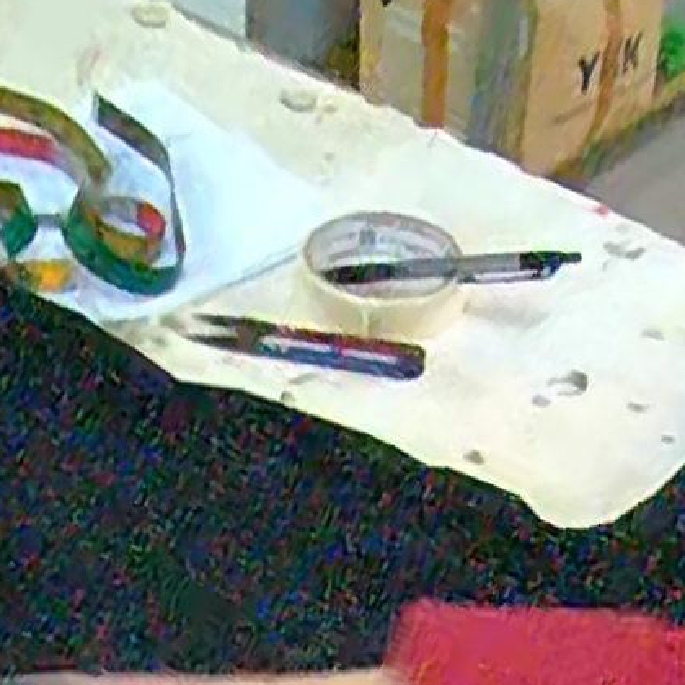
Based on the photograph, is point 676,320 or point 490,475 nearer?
point 490,475

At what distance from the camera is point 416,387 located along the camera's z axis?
1.898ft

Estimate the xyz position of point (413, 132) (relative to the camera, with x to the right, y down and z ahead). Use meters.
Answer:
(0.045, -0.131, 0.778)

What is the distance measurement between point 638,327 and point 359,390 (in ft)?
0.500

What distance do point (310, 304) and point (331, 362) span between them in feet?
0.117

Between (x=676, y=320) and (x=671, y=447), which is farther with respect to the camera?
(x=676, y=320)

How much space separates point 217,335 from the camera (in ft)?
1.973

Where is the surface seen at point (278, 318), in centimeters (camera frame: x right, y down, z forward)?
(-3.2, -1.1, 60.3)

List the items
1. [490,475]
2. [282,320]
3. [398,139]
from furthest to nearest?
[398,139]
[282,320]
[490,475]

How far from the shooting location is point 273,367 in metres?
0.588

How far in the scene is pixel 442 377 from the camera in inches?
23.13

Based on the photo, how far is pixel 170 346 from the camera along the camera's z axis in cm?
60.1

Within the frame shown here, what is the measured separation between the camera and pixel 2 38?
3.588 feet

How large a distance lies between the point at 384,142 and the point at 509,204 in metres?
0.097

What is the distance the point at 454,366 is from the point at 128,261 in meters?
0.173

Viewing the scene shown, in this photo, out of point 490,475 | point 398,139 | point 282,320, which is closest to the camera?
point 490,475

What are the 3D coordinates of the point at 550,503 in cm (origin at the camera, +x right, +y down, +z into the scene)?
(9.4, 7.2, 54.4)

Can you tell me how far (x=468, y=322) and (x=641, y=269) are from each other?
121 millimetres

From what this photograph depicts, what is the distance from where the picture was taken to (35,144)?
2.395 ft

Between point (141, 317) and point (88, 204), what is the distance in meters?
0.089

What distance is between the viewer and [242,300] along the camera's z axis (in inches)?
23.94

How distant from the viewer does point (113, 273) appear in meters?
0.622

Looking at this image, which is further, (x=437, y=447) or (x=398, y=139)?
(x=398, y=139)
